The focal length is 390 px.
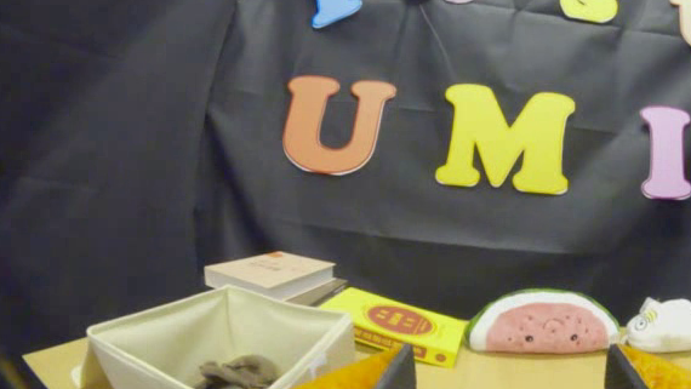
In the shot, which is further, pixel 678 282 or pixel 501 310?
pixel 678 282

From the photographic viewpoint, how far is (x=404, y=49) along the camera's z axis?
3.627 ft

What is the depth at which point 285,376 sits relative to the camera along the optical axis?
30.2 cm

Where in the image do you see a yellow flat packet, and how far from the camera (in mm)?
[400, 325], 690 mm

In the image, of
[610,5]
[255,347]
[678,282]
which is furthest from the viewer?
[610,5]

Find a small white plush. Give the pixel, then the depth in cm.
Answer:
(670,325), 51.0 cm

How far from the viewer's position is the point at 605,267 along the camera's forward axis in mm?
864

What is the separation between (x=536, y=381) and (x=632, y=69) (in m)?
1.01

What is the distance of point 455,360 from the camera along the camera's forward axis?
638 mm

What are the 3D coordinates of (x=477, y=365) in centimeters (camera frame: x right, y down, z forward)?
(20.3, 35.6, 61.6)

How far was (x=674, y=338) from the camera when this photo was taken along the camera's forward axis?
49.6 centimetres

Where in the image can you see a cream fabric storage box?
(158, 339)

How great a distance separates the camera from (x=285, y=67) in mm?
1227

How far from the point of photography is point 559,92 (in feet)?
3.07

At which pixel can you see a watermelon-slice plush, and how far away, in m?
(543, 324), 0.613 m

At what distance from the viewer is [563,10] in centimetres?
94.3

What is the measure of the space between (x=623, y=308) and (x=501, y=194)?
0.52 meters

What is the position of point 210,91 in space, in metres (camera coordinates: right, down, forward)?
(-0.501, -0.369, 1.243)

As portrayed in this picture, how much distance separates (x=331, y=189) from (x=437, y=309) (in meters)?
0.47

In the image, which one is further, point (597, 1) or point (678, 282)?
point (597, 1)

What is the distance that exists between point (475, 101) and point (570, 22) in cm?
42.9
